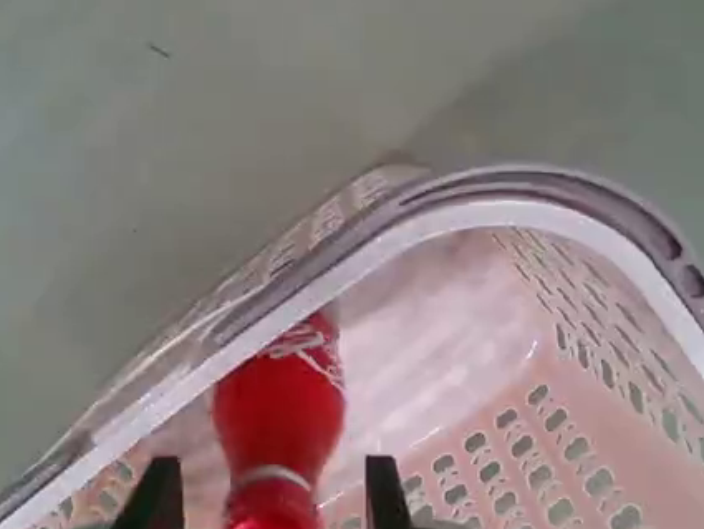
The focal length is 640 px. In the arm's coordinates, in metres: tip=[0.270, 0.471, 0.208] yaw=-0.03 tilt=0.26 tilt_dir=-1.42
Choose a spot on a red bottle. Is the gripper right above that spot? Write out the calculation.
Red bottle: pixel (282, 402)
Going straight down, the gripper lands at: (278, 221)
Gap right in the image: about 0.000 m
Gap up in the image: about -0.041 m
Image right, in the arm's axes = (cos(yaw), sin(yaw)) = (cos(-0.03), sin(-0.03)) = (1.000, -0.030)
Image up, in the arm's axes = (-sin(yaw), cos(yaw)) = (0.030, 1.000)
Move = gap right * image right + gap up * image up = 0.000 * (1.000, -0.030) + (-0.041) * (0.030, 1.000) = (-0.001, -0.041) m
New position = tip + move = (0.270, 0.471) + (-0.001, -0.041) = (0.269, 0.430) m
Length of the move = sqrt((-0.001)^2 + (-0.041)^2) = 0.041 m
Lined up (within 0.02 m)? 0.041 >= 0.02, so no
